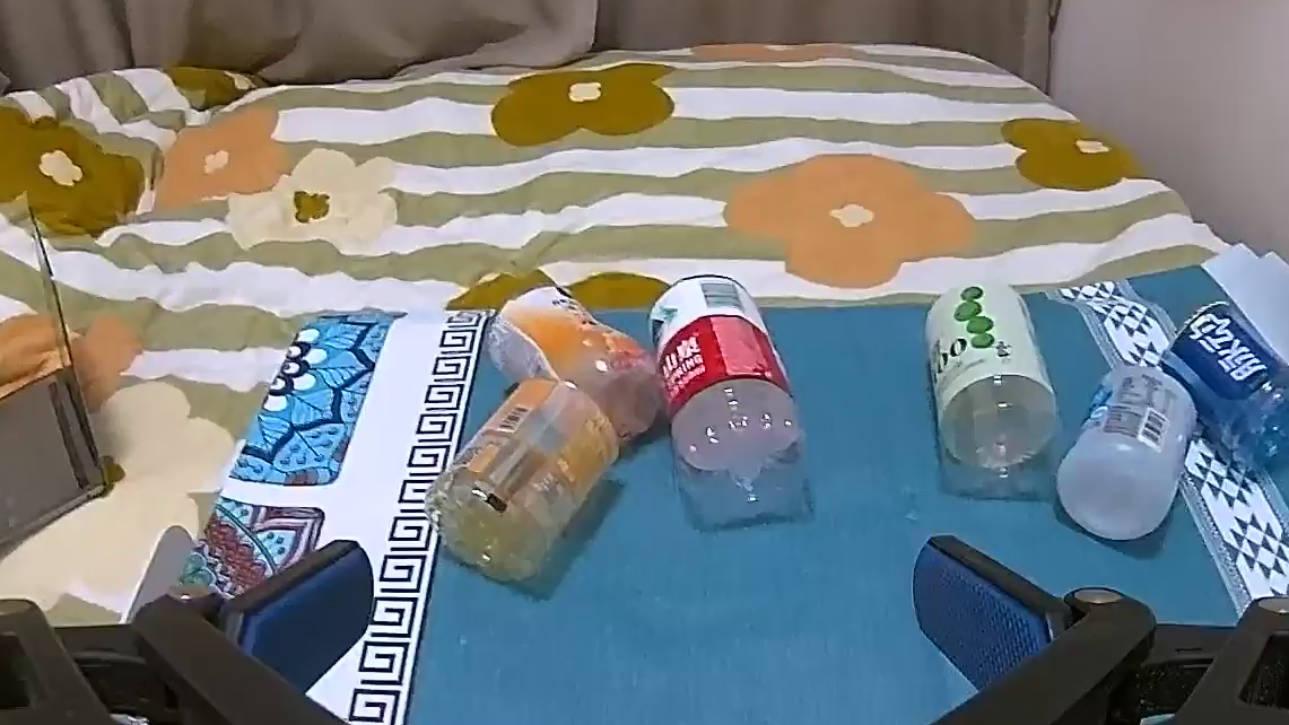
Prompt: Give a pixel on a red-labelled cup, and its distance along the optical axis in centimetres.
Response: (731, 398), 38.4 centimetres

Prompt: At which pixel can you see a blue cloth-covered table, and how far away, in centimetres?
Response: (661, 635), 35.1 centimetres

